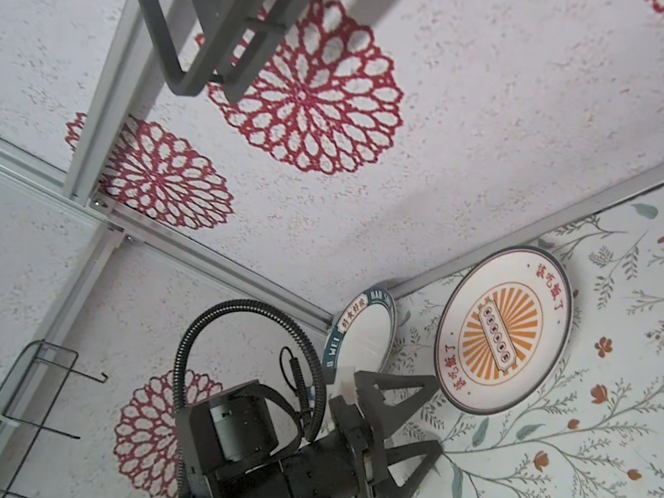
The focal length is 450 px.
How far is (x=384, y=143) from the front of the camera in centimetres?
50.9

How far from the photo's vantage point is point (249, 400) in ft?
1.281

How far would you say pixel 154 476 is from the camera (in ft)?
2.183

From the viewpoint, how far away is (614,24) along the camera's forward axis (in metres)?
0.343

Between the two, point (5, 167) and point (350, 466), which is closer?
point (350, 466)

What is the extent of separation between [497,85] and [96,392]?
623mm

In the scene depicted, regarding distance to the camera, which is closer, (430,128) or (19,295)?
(430,128)

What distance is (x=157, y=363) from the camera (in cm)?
71.9

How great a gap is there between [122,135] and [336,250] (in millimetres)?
300

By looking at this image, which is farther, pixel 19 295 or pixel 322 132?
pixel 19 295

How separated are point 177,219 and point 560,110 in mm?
557

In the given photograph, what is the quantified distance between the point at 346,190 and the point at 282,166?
81 millimetres

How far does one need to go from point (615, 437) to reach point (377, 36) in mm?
376

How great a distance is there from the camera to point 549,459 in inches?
13.83

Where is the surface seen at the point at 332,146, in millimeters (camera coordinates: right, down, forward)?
(5, -108, 533)

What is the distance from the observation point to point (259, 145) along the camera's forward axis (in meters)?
0.563

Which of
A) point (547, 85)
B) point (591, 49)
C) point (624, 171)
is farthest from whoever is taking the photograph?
point (624, 171)

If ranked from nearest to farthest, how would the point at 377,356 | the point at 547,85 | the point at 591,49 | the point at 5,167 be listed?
the point at 591,49 < the point at 547,85 < the point at 377,356 < the point at 5,167

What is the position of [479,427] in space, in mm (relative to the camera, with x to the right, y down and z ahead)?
(152, 171, 433)

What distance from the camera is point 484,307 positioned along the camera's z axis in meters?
0.503

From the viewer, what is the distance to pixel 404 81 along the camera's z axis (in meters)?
0.440

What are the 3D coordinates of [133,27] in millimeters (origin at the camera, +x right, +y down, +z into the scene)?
(-161, -173, 432)

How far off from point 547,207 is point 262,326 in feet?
1.720
